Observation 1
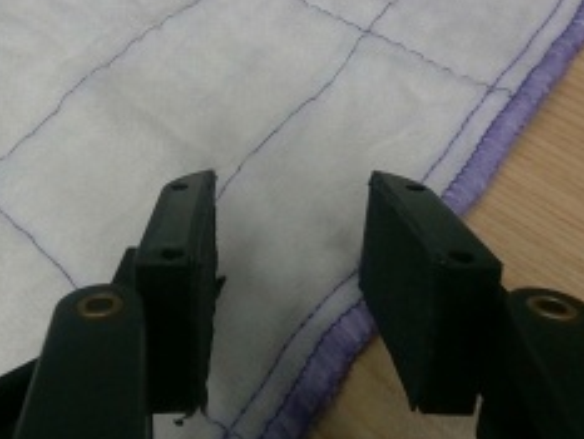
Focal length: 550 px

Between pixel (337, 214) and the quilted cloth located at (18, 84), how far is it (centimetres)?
Roughly 8.7 cm in a straight line.
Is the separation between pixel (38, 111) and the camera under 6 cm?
No
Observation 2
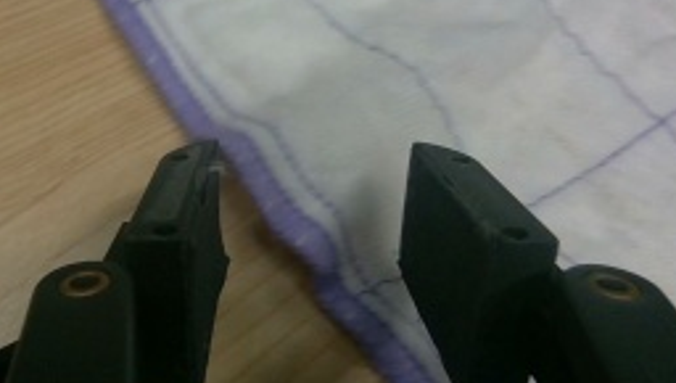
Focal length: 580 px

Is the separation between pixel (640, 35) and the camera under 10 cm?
No
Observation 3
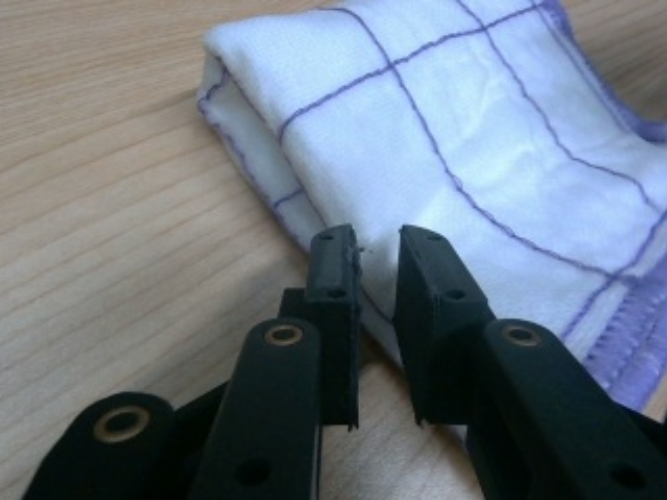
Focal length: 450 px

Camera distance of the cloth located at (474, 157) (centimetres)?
The depth is 12.5 cm.
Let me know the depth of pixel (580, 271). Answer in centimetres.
I'd say 11.7 cm.
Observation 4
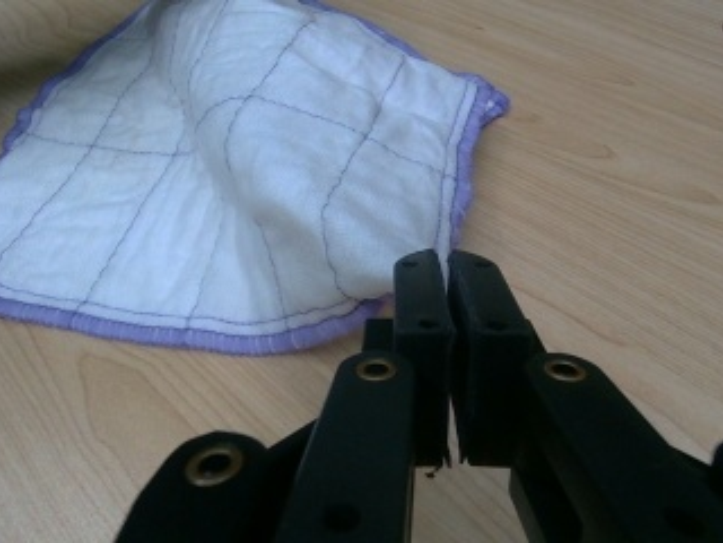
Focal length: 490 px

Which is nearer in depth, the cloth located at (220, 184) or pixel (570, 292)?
Pixel (570, 292) is nearer the lens.
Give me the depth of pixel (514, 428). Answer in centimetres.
It's roughly 7.8 cm from the lens.
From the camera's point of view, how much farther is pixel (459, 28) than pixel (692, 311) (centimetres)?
Around 13.1 cm deeper.
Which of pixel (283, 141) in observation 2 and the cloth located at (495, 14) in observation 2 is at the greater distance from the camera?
The cloth located at (495, 14) in observation 2, I'd say.
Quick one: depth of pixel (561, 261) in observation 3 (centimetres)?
Pixel (561, 261) in observation 3 sits about 11.7 cm away.
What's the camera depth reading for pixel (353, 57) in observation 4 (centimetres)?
Its depth is about 23.3 cm.
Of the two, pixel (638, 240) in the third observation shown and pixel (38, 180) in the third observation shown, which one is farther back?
My answer is pixel (638, 240) in the third observation shown.
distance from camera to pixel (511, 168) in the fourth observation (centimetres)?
Estimated at 22.9 cm.
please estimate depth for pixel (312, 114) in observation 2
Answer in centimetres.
Close to 13.2 cm.
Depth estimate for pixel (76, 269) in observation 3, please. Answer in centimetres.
Roughly 10.8 cm.
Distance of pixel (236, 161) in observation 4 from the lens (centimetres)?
Approximately 19.3 cm.
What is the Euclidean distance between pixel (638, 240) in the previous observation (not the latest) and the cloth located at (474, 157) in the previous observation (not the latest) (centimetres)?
Somewhere around 6.5 cm.
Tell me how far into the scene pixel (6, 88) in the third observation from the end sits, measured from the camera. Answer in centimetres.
12.2 cm or so.
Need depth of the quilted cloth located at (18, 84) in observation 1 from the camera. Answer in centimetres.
13.1 cm from the camera.
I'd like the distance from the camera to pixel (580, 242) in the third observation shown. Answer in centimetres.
I'd estimate 12.5 cm.
